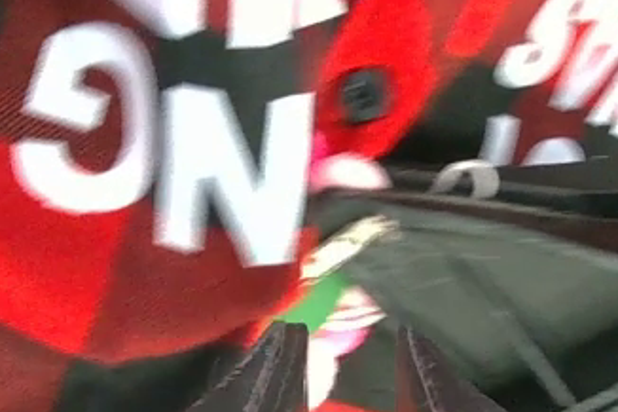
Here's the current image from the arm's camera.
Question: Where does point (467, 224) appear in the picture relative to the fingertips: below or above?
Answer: above

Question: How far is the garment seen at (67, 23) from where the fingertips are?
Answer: approx 80 millimeters

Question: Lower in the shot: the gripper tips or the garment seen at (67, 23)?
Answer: the gripper tips

